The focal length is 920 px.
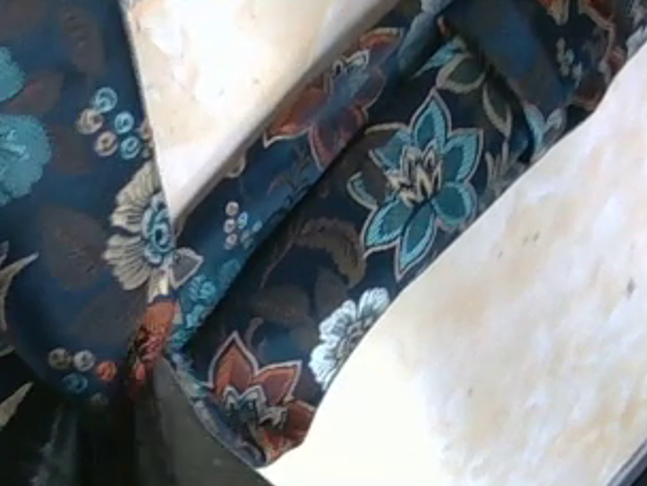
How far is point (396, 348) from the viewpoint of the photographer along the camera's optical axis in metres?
0.258

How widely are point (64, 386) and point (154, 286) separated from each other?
1.9 centimetres

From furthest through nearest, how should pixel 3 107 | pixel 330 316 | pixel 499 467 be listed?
pixel 499 467, pixel 330 316, pixel 3 107

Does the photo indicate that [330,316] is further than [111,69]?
Yes

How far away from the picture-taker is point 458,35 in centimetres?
22.4

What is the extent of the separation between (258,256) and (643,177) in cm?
18.5

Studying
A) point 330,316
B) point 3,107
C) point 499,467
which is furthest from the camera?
point 499,467

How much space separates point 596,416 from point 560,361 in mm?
46

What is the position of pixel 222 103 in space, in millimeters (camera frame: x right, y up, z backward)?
(-21, 28, -187)

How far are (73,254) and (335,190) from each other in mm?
92

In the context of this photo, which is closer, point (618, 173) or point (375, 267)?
point (375, 267)

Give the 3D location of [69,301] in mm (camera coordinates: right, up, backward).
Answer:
(-34, -8, -120)

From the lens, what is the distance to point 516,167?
0.239m

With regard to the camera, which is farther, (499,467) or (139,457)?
(499,467)

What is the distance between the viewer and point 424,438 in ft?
0.920

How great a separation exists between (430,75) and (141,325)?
11.4cm

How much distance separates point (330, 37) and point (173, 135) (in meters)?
0.047

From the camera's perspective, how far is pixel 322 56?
0.674ft

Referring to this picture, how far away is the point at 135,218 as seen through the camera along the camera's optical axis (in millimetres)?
125

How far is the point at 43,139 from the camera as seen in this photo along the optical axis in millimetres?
115

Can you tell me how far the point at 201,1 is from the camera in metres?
0.176

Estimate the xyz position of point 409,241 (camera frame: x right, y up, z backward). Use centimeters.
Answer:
(1.8, 0.0, -21.4)

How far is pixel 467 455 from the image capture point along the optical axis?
0.302 metres
